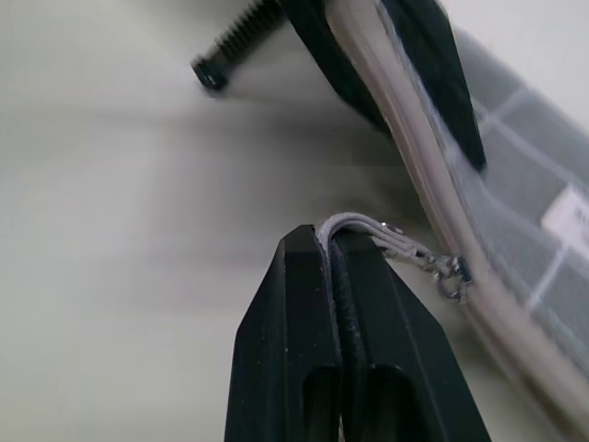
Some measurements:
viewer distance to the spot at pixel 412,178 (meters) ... 0.10
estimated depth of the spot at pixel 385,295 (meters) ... 0.07
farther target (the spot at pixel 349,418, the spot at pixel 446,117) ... spot at pixel 446,117
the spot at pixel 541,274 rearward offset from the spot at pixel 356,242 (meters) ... 0.03
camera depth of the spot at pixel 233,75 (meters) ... 0.17
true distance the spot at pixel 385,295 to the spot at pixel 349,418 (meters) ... 0.02
